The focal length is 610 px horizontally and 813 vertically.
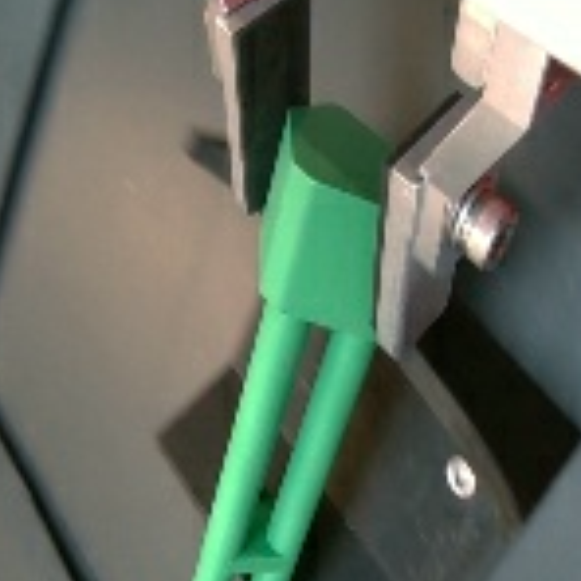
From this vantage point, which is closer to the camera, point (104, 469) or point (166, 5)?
point (166, 5)

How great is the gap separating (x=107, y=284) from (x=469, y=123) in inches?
9.86

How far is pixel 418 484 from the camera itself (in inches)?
8.53

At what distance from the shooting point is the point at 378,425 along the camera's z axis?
225 millimetres

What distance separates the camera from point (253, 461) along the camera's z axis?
0.162 m

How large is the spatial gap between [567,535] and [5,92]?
31.5 cm

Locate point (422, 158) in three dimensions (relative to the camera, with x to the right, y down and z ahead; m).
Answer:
(0.023, -0.017, 0.107)

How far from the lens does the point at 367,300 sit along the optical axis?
14.0cm

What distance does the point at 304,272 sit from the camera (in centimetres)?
13.7

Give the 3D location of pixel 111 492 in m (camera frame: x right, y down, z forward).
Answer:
(-0.095, 0.081, 0.324)

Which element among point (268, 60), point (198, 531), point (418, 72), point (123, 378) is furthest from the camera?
point (123, 378)

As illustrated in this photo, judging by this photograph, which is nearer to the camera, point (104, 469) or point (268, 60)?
point (268, 60)

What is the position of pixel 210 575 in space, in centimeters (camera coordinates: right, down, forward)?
(-2.4, 6.4, 18.0)

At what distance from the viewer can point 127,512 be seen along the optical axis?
0.318m

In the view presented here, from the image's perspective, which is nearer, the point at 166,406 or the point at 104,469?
the point at 166,406

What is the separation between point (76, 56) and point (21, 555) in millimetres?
208

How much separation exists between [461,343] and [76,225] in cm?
22.6

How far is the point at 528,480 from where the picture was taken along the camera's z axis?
144mm

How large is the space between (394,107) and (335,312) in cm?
10.5

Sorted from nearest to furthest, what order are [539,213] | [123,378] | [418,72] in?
[539,213] < [418,72] < [123,378]

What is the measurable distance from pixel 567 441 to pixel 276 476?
0.366 feet

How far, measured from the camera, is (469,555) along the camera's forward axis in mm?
207

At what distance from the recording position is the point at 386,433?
223 mm
